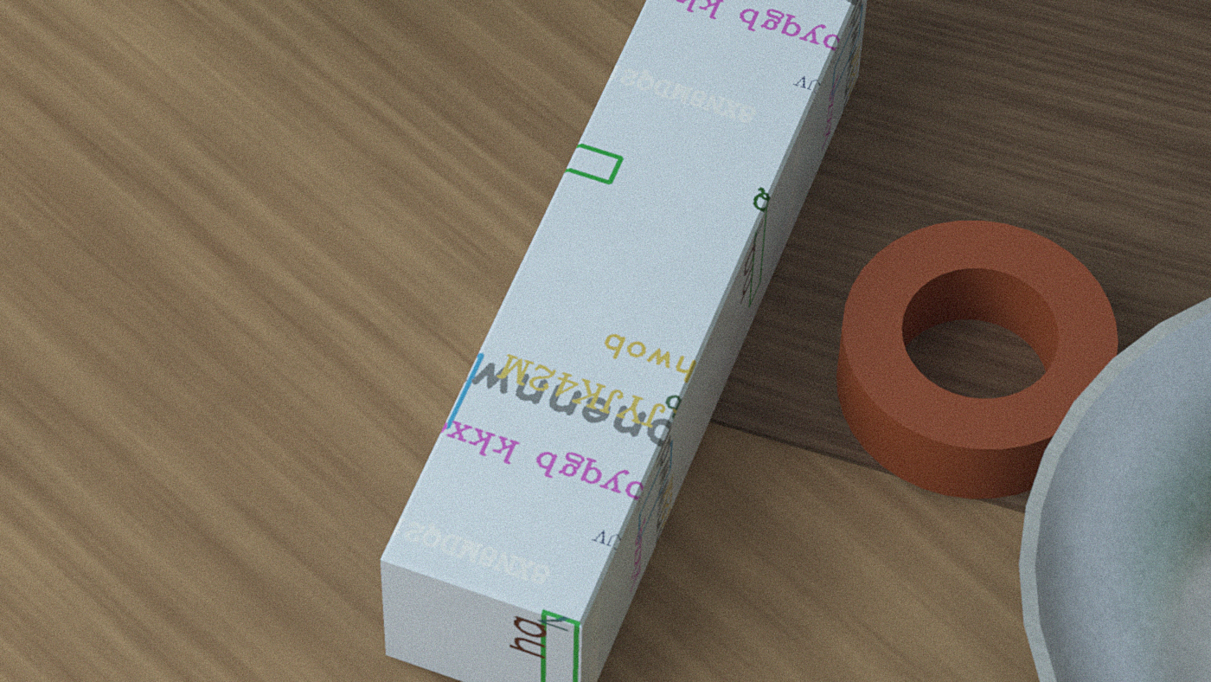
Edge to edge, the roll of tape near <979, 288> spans 5.2 cm.
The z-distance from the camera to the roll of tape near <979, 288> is 82.5 cm.
